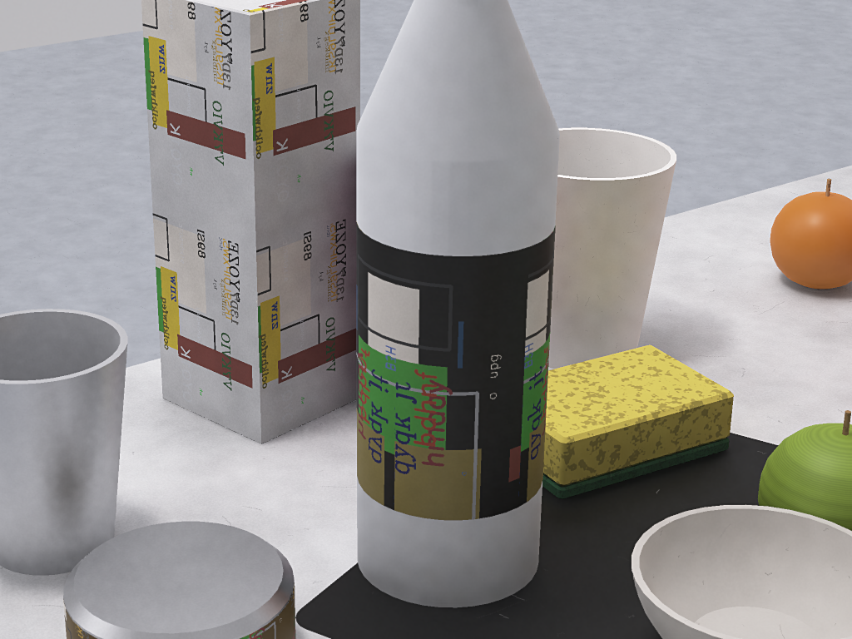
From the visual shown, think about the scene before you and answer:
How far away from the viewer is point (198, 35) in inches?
28.47

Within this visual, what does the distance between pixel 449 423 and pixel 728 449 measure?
0.690 ft

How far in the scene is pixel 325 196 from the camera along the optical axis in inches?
30.11

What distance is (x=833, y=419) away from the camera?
32.01 inches

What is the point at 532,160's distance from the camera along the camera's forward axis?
0.59 meters

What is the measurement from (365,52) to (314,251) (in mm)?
4529

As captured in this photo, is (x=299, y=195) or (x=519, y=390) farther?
(x=299, y=195)

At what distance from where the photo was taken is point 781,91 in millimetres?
4872

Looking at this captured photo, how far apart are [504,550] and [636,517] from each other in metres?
0.09

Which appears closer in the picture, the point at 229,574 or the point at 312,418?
the point at 229,574

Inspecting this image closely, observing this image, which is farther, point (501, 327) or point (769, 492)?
point (769, 492)

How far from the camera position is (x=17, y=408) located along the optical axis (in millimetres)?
631

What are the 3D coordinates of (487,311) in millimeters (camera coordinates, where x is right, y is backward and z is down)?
(23, -605, -3)

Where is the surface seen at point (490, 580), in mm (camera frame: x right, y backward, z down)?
(26, -654, 104)

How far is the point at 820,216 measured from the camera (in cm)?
94.1

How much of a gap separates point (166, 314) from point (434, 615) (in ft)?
0.76

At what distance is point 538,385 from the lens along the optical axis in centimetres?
63.7
